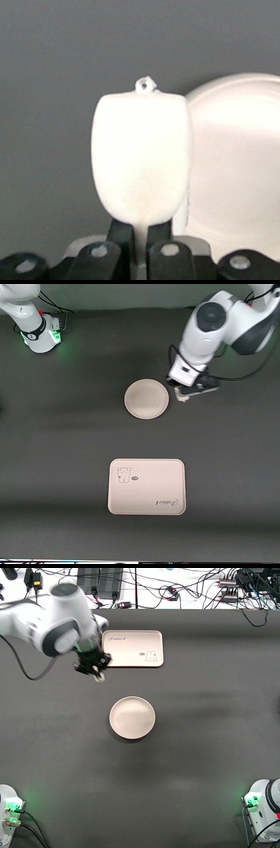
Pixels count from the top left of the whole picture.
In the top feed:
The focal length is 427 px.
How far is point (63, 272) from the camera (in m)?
0.117
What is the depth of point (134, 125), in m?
0.142
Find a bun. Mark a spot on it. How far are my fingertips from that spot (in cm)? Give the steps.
Where the fingertips would meet: pixel (147, 238), depth: about 16.4 cm
Bun: pixel (140, 155), depth: about 13.8 cm
Forward = object depth - fingertip depth = 13.8 - 16.4 = -2.6 cm
Right of the fingertips: about 0.0 cm
Down from the fingertips: about -3.7 cm
Distance = sqrt(forward^2 + right^2 + down^2) = sqrt((-2.6)^2 + 0.0^2 + (-3.7)^2) = 4.5 cm
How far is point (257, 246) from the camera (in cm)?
43.1
